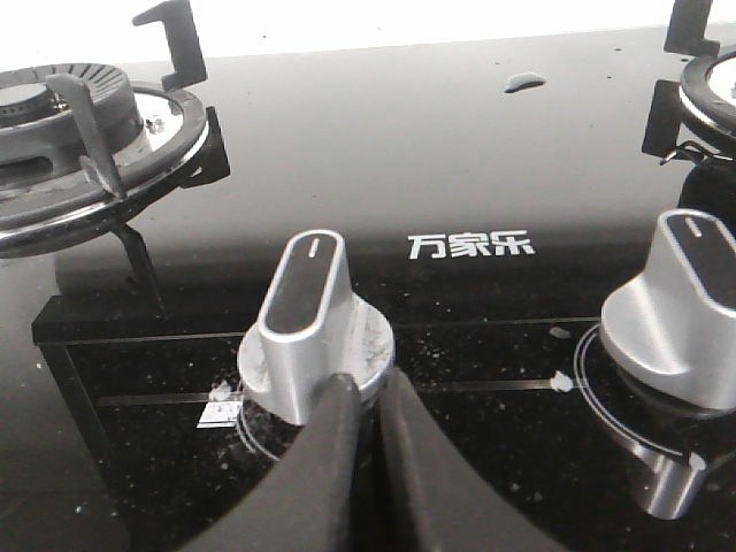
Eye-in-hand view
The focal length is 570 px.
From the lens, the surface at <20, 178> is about 27 cm away.
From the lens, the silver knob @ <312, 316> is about 14 cm away.
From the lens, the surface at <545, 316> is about 19 cm away.
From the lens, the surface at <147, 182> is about 28 cm away.
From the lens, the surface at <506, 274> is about 21 cm away.
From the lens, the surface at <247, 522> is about 6 cm away.
